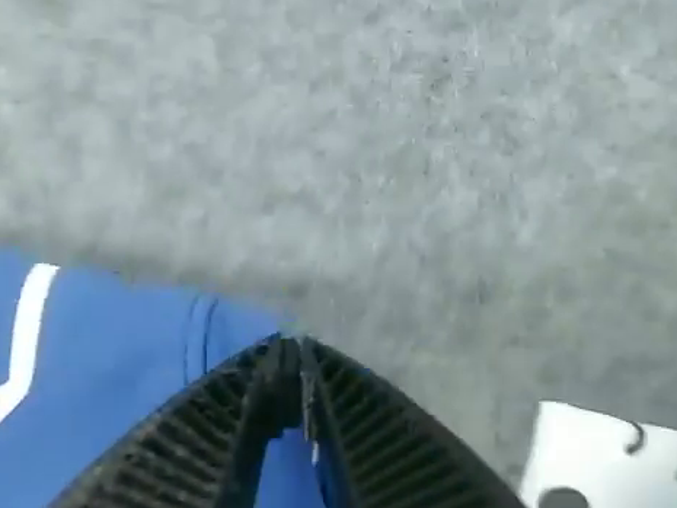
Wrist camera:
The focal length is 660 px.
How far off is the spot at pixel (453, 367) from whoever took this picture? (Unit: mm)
155 millimetres
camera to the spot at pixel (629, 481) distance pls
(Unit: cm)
14.6 centimetres
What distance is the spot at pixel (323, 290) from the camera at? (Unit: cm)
15.4 centimetres
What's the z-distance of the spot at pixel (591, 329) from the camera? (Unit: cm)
15.6 centimetres
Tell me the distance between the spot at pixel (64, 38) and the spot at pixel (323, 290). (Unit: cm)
8.1 centimetres
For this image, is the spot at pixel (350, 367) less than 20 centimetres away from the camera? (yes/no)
yes
